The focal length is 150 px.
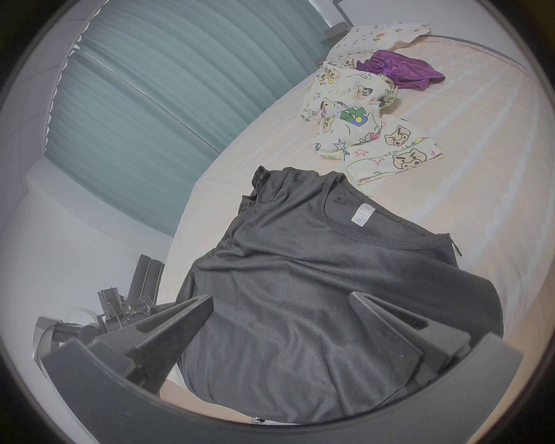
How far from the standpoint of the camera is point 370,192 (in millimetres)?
193

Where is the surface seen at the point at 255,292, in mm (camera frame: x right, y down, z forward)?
(-34, 114, 232)

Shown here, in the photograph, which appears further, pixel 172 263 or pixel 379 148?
pixel 172 263

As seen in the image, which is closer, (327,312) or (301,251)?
(327,312)

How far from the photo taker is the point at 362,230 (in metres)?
0.175

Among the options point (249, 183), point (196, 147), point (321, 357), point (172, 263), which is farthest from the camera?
point (196, 147)

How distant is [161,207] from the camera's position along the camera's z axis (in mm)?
1761

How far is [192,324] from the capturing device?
66 millimetres

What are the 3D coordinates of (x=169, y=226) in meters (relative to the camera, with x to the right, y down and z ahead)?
(-1.670, 0.061, 2.035)

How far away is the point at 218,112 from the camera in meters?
1.170

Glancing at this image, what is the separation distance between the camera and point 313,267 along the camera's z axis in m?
0.193

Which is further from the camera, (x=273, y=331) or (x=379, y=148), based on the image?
(x=379, y=148)

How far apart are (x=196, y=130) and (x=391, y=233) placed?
1.711 meters

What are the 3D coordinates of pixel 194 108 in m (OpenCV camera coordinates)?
(-0.779, -1.074, 1.083)

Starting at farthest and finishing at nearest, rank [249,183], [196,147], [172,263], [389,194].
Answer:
[196,147] > [172,263] > [249,183] > [389,194]

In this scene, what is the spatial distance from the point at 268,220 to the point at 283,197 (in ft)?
0.177

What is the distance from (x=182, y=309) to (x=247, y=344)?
18.5 cm

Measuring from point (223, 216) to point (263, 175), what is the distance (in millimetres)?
195

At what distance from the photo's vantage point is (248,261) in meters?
0.281

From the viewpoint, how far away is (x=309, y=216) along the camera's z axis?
23.8 cm

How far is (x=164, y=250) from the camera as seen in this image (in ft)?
6.493

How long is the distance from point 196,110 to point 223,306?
162.1cm

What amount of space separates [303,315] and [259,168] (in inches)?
14.05
